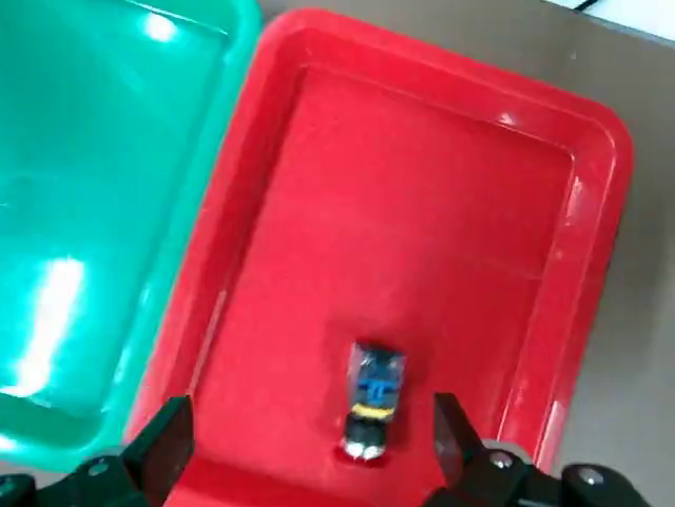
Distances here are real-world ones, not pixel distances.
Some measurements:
Straight-line distance, the point at x=529, y=305 to the point at x=465, y=357?
=> 6.0 centimeters
Along the viewing direction, how far away is the point at x=64, y=323?
=> 27.5 centimeters
So is the point at x=529, y=305 further from the camera than 20 centimeters, would you say? Write 1 for yes and 0 for no.
=> 1
Using depth, how far is the point at x=506, y=336 from the point at x=262, y=287?
=> 17.7 centimeters
What's the range from the camera to the point at x=598, y=50?
=> 31.2 centimeters
